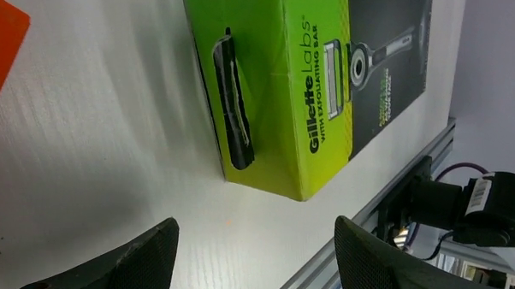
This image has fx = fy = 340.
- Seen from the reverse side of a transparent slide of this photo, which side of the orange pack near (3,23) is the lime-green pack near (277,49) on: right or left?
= left
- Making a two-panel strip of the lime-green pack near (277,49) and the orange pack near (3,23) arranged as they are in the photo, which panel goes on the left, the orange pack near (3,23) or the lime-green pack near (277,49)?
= the orange pack
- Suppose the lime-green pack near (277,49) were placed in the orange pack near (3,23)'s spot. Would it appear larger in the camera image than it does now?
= yes
